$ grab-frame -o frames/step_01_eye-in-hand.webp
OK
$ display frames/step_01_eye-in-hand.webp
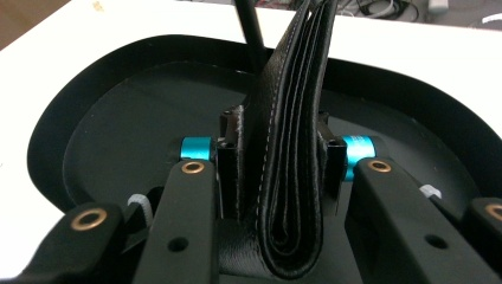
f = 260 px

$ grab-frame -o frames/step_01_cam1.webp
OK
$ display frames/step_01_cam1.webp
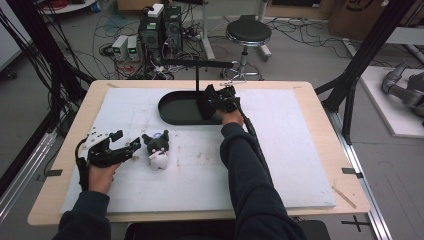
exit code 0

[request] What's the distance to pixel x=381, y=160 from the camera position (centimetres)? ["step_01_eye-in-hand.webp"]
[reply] 7.9
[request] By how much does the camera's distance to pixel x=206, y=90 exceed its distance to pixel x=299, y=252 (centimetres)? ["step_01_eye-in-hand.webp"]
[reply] 12.2
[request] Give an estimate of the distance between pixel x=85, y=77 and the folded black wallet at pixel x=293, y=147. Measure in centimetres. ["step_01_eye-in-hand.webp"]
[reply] 20.9
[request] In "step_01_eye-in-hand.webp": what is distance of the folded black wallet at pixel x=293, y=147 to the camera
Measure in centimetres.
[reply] 9.2
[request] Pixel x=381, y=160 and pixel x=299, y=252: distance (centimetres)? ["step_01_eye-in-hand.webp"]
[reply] 3.9
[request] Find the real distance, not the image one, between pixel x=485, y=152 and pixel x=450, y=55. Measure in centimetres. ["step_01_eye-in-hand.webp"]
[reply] 10.5
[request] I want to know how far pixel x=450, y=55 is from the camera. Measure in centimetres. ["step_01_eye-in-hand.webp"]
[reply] 18.4
